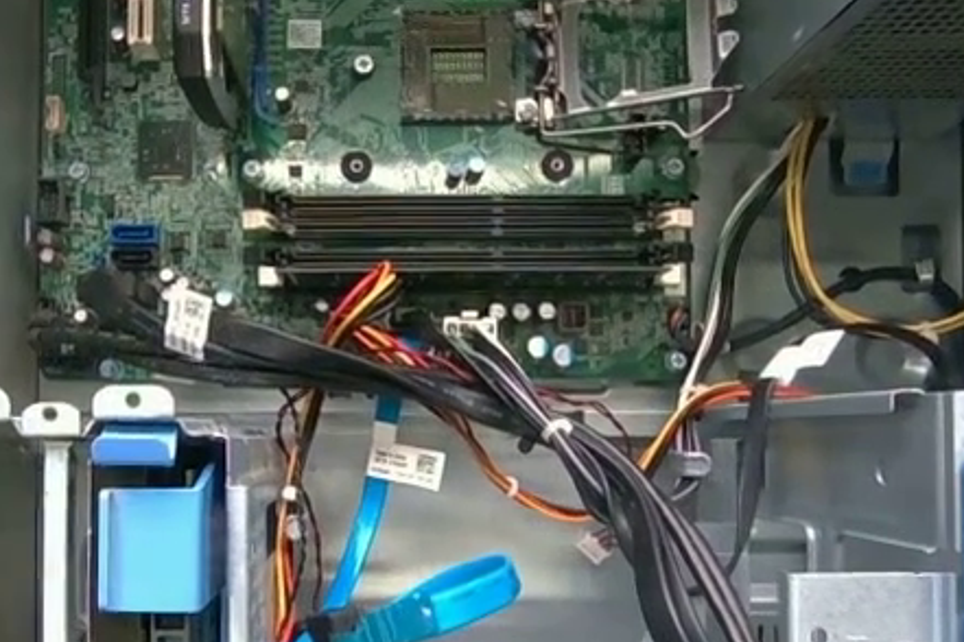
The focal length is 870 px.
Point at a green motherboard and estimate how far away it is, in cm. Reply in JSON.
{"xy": [379, 1], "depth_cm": 32.8}
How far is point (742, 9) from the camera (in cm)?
29.3
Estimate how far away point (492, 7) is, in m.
0.326
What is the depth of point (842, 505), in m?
0.218
